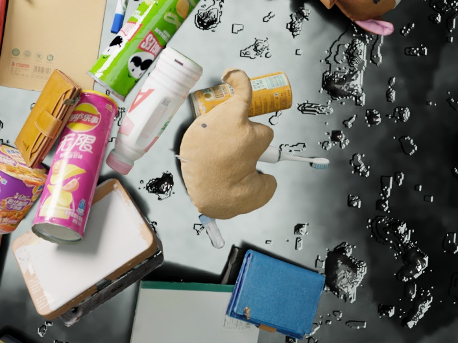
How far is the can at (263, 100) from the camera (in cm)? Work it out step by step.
Edge pixels: (194, 109), (291, 88)
True span ~ 14.8 cm
Apparent span = sqrt((291 - 194)**2 + (109 - 88)**2) = 99 px
Focal length ~ 600 px
Distance = focal length * true span / apparent span = 600 * 14.8 / 99 = 89.7 cm
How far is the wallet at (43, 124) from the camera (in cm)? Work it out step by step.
Edge pixels: (69, 78), (24, 160)
True span ~ 13.5 cm
Apparent span = sqrt((69 - 24)**2 + (160 - 78)**2) = 94 px
Distance = focal length * true span / apparent span = 600 * 13.5 / 94 = 86.2 cm
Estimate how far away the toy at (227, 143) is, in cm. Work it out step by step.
Edge pixels: (230, 68), (229, 219)
True span ~ 21.6 cm
Apparent span = sqrt((230 - 229)**2 + (219 - 68)**2) = 151 px
Distance = focal length * true span / apparent span = 600 * 21.6 / 151 = 85.8 cm
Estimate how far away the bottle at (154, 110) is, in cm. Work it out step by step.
Edge pixels: (186, 56), (112, 169)
True span ~ 19.8 cm
Apparent span = sqrt((186 - 112)**2 + (169 - 56)**2) = 135 px
Distance = focal length * true span / apparent span = 600 * 19.8 / 135 = 88.0 cm
